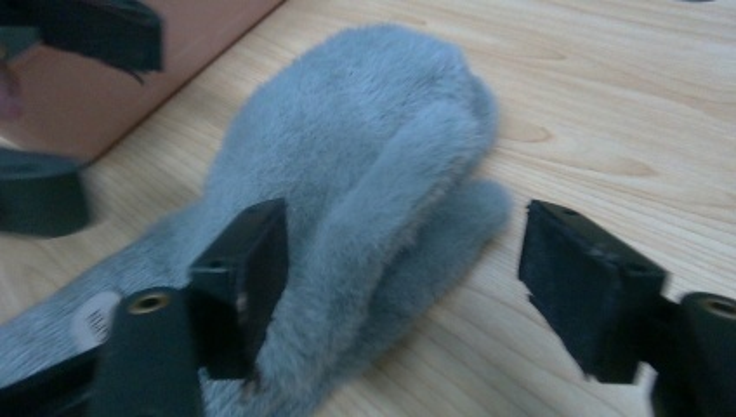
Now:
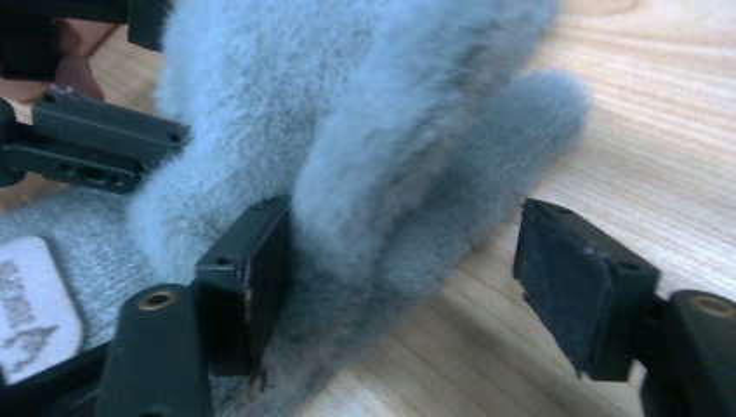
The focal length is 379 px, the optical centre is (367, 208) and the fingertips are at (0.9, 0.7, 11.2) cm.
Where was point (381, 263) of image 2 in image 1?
[379, 292]
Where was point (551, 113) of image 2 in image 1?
[486, 208]
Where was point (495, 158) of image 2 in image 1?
[451, 237]
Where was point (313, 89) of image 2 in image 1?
[329, 174]
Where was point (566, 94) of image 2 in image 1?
[497, 196]
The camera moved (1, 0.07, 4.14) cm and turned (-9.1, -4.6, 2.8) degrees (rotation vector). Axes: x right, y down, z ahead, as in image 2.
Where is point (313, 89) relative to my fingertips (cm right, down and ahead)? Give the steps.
Same point in image 1: (329, 174)
Lens distortion: small
With the camera's turn undone = (329, 174) rotated by (9.1, 4.6, -2.8) degrees = (356, 113)
Parallax in x = 356 - 313 = 43 px
Pixels from centre = 356 - 367 = -11 px
Depth = (focal length * move right - pixels from centre * move ahead) / parallax = (379 * 1 - (-11) * 4.14) / 43 = (379 - (-45.54)) / 43 = 424.54 / 43 = 9.9 cm
Right of the camera = (x - centre x) * depth / focal length = (313 - 367) * 9.9 / 379 = -1.4 cm
Down from the camera = (y - centre y) * depth / focal length = (89 - 208) * 9.9 / 379 = -3.1 cm
From the fingertips = (right, down, depth) - fingertips = (-1.4, -3.1, 9.9) - (0.9, 0.7, 11.2) = (-2.3, -3.8, -1.3) cm
Between the fingers? no
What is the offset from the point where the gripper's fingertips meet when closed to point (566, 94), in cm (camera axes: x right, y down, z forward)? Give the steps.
Same point in image 1: (497, 196)
Lens distortion: small
With the camera's turn undone = (497, 196) rotated by (9.1, 4.6, -2.8) degrees = (533, 126)
Parallax in x = 533 - 566 = -33 px
Pixels from centre = 533 - 367 = 166 px
Depth = (focal length * move right - pixels from centre * move ahead) / parallax = (379 * 1 - 166 * 4.14) / (-33) = (379 - 687.24) / (-33) = -308.24 / (-33) = 9.3 cm
Right of the camera = (x - centre x) * depth / focal length = (566 - 367) * 9.3 / 379 = 4.9 cm
Down from the camera = (y - centre y) * depth / focal length = (94 - 208) * 9.3 / 379 = -2.8 cm
From the fingertips = (right, down, depth) - fingertips = (4.9, -2.8, 9.3) - (0.9, 0.7, 11.2) = (4.0, -3.5, -1.9) cm
Between the fingers? no
